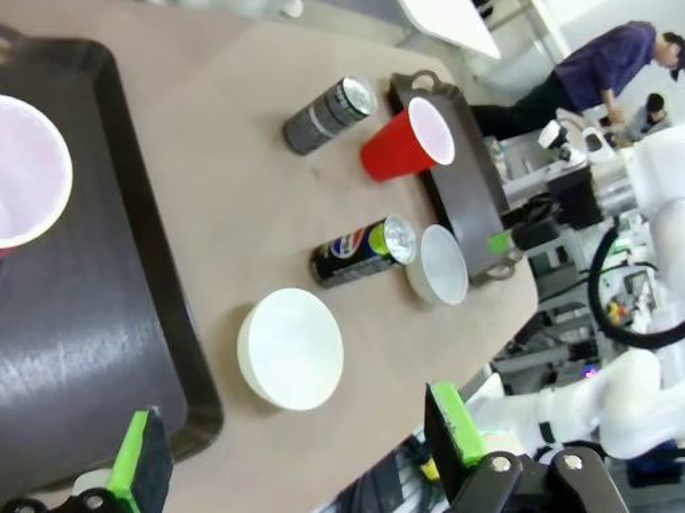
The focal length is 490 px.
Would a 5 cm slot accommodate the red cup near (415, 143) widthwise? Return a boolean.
false
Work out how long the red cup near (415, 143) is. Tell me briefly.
12.9 cm end to end.
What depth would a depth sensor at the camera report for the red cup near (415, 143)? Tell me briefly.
Its depth is about 59.0 cm.
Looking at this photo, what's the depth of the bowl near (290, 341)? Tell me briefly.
43.7 cm from the camera.
